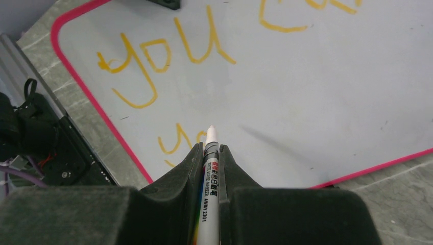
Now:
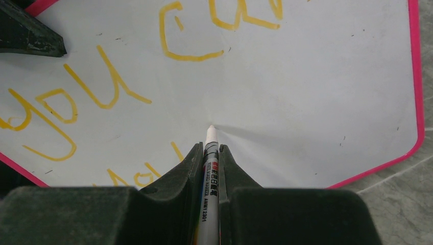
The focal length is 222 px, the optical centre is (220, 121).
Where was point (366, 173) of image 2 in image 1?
[397, 160]
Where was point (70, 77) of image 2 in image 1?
[175, 30]
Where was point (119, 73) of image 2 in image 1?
[217, 32]
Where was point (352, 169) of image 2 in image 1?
[385, 154]
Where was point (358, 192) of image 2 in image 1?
[385, 178]
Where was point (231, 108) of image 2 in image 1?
[299, 79]
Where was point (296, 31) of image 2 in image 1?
[368, 18]
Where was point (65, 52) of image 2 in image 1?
[179, 6]
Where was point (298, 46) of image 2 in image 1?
[366, 31]
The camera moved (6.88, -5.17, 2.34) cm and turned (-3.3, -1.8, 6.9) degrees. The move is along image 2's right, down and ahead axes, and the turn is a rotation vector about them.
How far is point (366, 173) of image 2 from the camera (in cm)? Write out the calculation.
In image 1: (397, 160)
Lens distortion: small
Corrected for the turn = (397, 160) rotated by (3.3, 1.8, -6.9) degrees = (410, 125)
Shift in y = 125 - 173 = -48 px
Pixels from centre = 125 - 121 = 4 px
Depth = (focal length * move down - pixels from centre * move ahead) / shift = (222 * (-5.17) - 4 * 2.34) / (-48) = (-1147.74 - 9.36) / (-48) = -1157.1 / (-48) = 24.1 cm
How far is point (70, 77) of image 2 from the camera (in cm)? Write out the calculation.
In image 1: (175, 30)
Lens distortion: small
Corrected for the turn = (175, 30) rotated by (3.3, 1.8, -6.9) degrees = (170, 21)
Shift in x = 170 - 70 = 100 px
Pixels from centre = 170 - 220 = -50 px
Depth = (focal length * move right - pixels from centre * move ahead) / shift = (222 * 6.88 - (-50) * 2.34) / 100 = (1527.36 - (-117)) / 100 = 1644.36 / 100 = 16.4 cm
